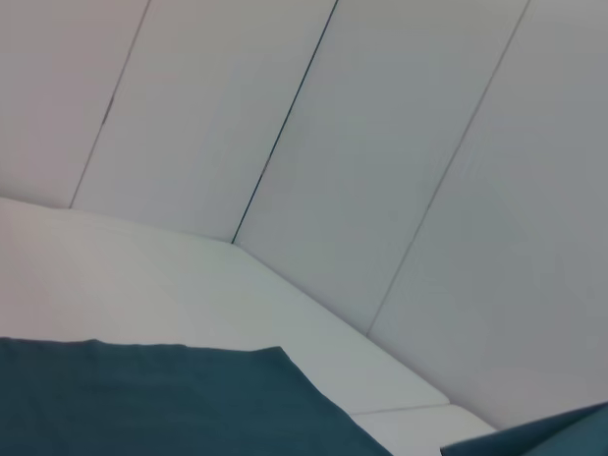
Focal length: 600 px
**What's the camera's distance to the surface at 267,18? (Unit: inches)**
about 44.9 inches

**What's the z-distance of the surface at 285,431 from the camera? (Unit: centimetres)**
about 60.0 centimetres

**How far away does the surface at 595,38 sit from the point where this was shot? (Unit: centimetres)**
about 92.7 centimetres

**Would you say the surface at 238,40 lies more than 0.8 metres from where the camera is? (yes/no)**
yes

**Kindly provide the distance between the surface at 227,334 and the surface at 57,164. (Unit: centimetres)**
about 42.3 centimetres

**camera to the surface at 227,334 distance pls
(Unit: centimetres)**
about 79.1 centimetres

